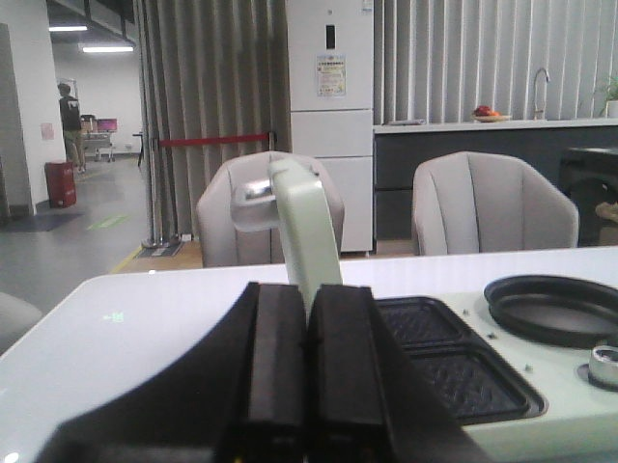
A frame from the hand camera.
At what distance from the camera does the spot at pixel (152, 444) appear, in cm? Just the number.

5.9

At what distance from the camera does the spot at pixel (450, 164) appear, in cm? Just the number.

145.0

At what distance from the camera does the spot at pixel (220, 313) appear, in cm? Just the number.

72.3

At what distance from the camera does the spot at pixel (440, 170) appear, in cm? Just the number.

143.1

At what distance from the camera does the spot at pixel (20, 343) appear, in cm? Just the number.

63.8

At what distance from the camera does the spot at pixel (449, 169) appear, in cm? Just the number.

144.4

